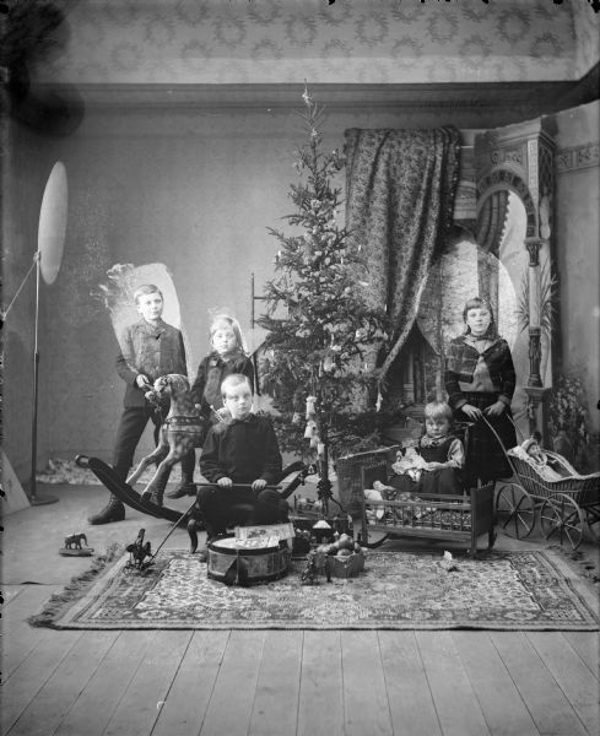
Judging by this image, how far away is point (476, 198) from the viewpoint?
7.20 meters

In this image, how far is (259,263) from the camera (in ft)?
24.4

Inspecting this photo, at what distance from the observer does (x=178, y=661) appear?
3895 millimetres

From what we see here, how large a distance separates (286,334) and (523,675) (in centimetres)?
311

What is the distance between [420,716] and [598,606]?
5.80 feet

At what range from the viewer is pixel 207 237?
24.5ft

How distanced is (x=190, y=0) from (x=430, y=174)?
8.72ft

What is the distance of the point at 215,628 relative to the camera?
4.32 meters

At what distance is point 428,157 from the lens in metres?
7.20

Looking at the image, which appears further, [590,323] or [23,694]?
[590,323]

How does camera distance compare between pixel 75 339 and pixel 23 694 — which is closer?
pixel 23 694

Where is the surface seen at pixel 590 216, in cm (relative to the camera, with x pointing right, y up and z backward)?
(232, 121, -659)

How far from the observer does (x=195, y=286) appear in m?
7.50

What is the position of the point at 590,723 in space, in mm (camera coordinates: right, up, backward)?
(1146, -1400, -3260)

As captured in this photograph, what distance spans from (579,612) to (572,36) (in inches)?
153

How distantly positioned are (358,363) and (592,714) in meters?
4.29

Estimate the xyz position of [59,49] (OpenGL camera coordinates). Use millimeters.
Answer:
(-1740, 2304, -5984)

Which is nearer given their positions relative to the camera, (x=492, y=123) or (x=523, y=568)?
(x=523, y=568)

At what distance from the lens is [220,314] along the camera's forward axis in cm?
748

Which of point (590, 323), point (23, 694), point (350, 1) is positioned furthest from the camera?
point (590, 323)

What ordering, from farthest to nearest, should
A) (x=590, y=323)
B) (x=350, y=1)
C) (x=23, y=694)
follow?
(x=590, y=323), (x=350, y=1), (x=23, y=694)

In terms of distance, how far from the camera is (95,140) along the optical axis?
7145 mm

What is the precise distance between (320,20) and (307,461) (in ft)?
10.4
